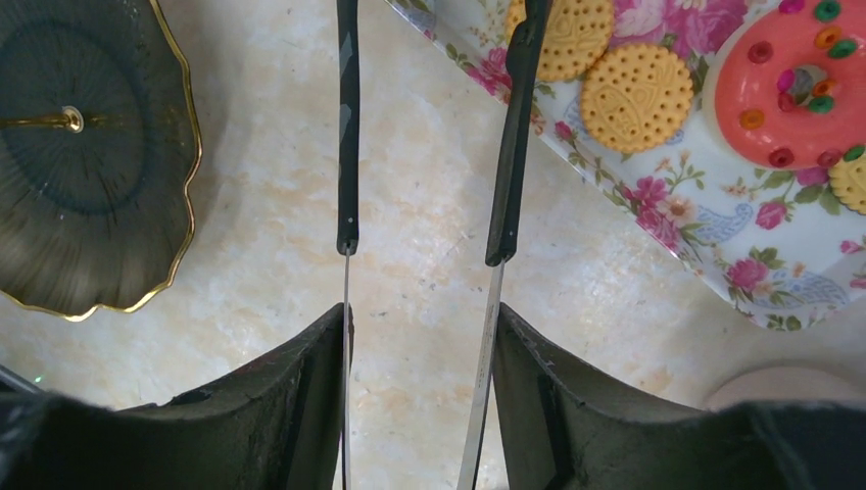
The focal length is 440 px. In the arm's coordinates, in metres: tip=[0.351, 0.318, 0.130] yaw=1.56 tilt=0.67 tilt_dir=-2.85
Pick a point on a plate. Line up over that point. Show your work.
Plate: pixel (756, 227)
Where the gripper would land: (468, 240)
Error right in the picture ≈ 0.142 m
Error up in the picture ≈ 0.017 m
Picture right, in the arm's axes = (cos(yaw), sin(yaw)) = (cos(1.56), sin(1.56)) = (0.011, 1.000)
Picture up, in the arm's axes = (-sin(yaw), cos(yaw)) = (-1.000, 0.011)
Move = error right × picture right + error up × picture up = 0.142 × (0.011, 1.000) + 0.017 × (-1.000, 0.011) = (-0.015, 0.142) m
Target = tip + move = (0.351, 0.318) + (-0.015, 0.142) = (0.336, 0.460) m
Distance to move = √((-0.015)² + 0.142²) = 0.143 m
Lined up to begin with (within 0.02 m)? 0.143 ≥ 0.02, so no
